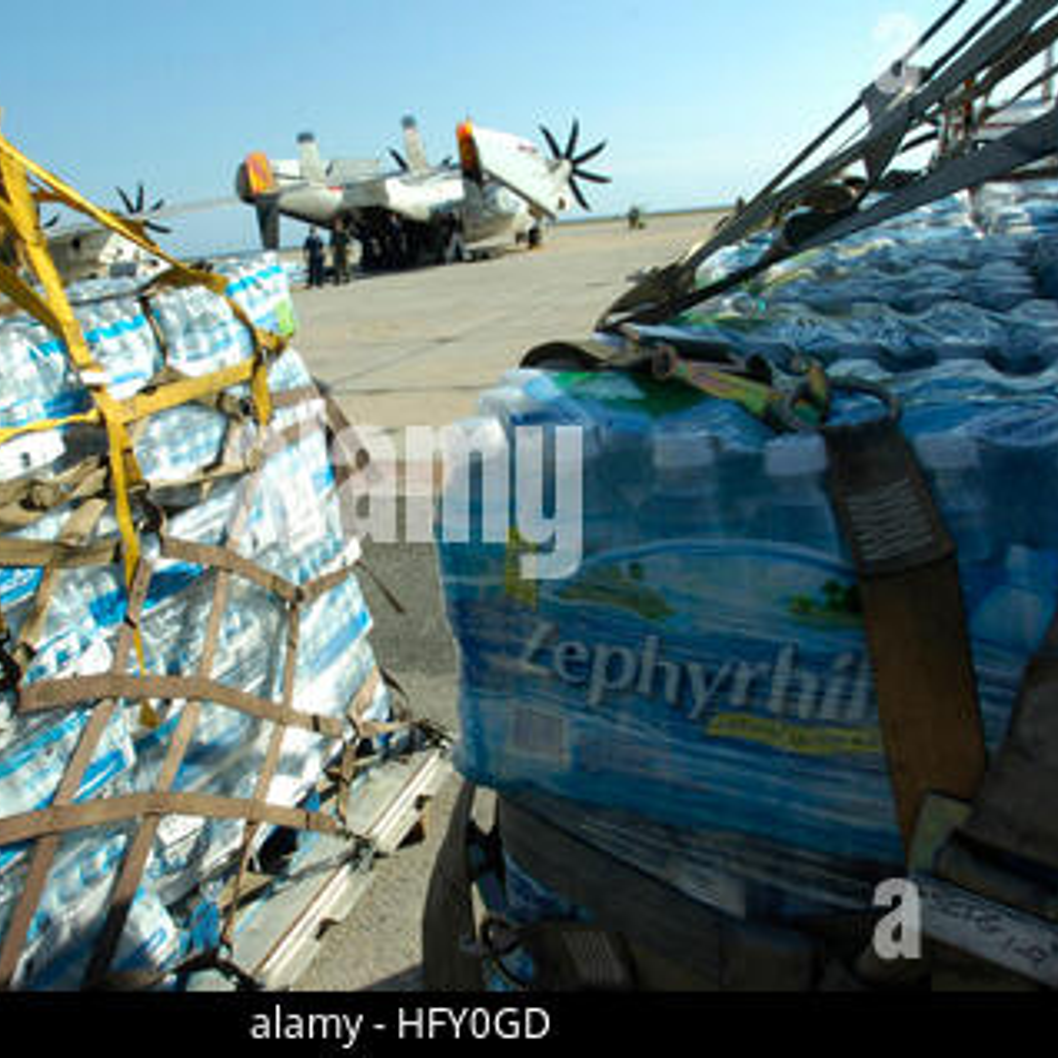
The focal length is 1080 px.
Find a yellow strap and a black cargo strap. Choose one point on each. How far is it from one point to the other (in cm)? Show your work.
Yellow strap: pixel (84, 364), depth ≈ 89.9 cm
Black cargo strap: pixel (909, 617), depth ≈ 54.8 cm
Difference in the image plane ≈ 55.4 cm
Depth difference = 89.9 - 54.8 = 35.1 cm
Straight-line distance = sqrt(difference in the image plane^2 + depth difference^2) = sqrt(55.4^2 + 35.1^2) = 65.6 cm
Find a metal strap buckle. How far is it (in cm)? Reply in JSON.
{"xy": [999, 899], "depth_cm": 53.2}
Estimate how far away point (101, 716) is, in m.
0.888
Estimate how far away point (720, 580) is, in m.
0.593
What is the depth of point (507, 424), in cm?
62.5
